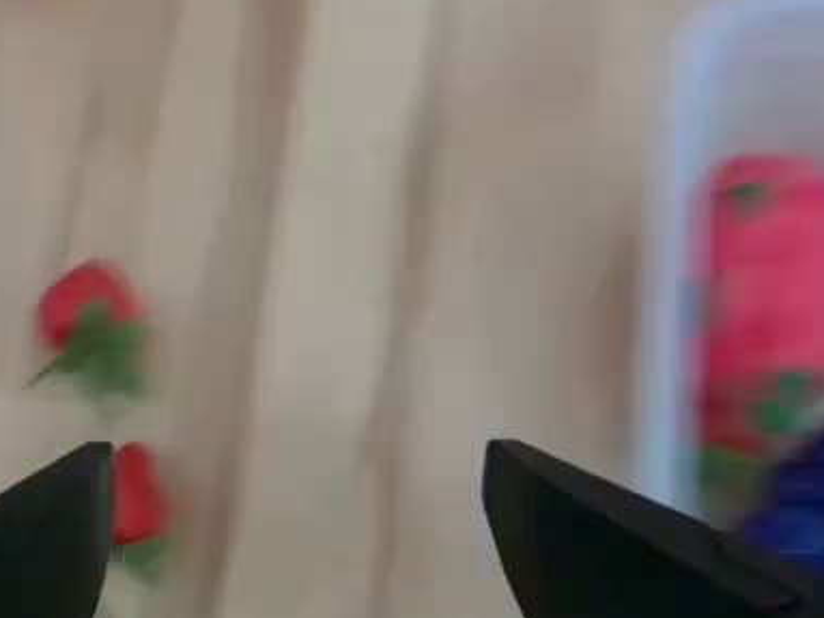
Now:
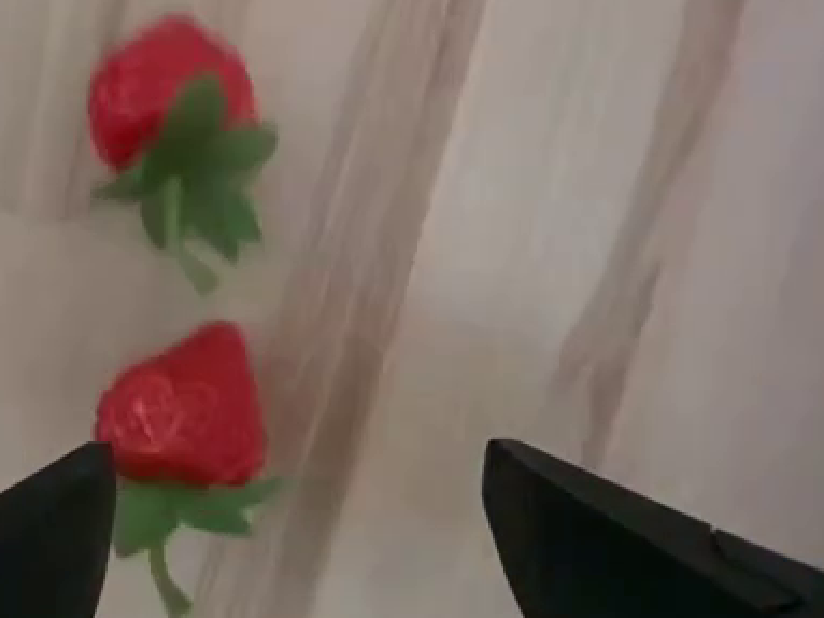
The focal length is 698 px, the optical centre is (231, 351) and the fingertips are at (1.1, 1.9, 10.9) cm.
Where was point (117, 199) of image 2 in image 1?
[59, 369]
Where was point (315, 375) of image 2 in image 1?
[199, 471]
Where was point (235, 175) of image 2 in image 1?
[133, 351]
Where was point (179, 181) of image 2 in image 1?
[96, 357]
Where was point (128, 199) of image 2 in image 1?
[66, 370]
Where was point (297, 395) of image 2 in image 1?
[188, 486]
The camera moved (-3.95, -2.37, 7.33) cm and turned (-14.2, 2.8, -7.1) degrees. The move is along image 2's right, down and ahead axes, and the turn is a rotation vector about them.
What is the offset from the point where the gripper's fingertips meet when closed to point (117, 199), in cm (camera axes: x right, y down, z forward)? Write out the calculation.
In image 1: (59, 369)
Lens distortion: small
With the camera's turn undone = (59, 369) rotated by (14.2, -2.8, 7.1) degrees = (27, 168)
Shift in x = 27 − 117 = -90 px
Pixels from centre = 27 − 231 = -204 px
Depth = (focal length × move right − pixels from centre × move ahead) ÷ shift = (698 × (-3.95) − (-204) × 7.33) ÷ (-90) = (-2757.1 − (-1495.32)) ÷ (-90) = -1261.78 ÷ (-90) = 14.0 cm
Right of the camera = (x − centre x) × depth ÷ focal length = (117 − 231) × 14.0 ÷ 698 = -2.3 cm
Down from the camera = (y − centre y) × depth ÷ focal length = (199 − 351) × 14.0 ÷ 698 = -3.0 cm
From the fingertips = (right, down, depth) − fingertips = (-2.3, -3.0, 14.0) − (1.1, 1.9, 10.9) = (-3.4, -4.9, 3.1) cm
Is that point where the fingertips would close? no
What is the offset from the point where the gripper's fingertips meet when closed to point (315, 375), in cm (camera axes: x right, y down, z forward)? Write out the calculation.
In image 1: (199, 471)
Lens distortion: small
With the camera's turn undone = (199, 471) rotated by (14.2, -2.8, 7.1) degrees = (161, 290)
Shift in x = 161 − 315 = -154 px
Pixels from centre = 161 − 231 = -70 px
Depth = (focal length × move right − pixels from centre × move ahead) ÷ shift = (698 × (-3.95) − (-70) × 7.33) ÷ (-154) = (-2757.1 − (-513.1)) ÷ (-154) = -2244 ÷ (-154) = 14.6 cm
Right of the camera = (x − centre x) × depth ÷ focal length = (315 − 231) × 14.6 ÷ 698 = 1.8 cm
Down from the camera = (y − centre y) × depth ÷ focal length = (375 − 351) × 14.6 ÷ 698 = 0.5 cm
From the fingertips = (right, down, depth) − fingertips = (1.8, 0.5, 14.6) − (1.1, 1.9, 10.9) = (0.7, -1.4, 3.7) cm
Is that point where the fingertips would close? no
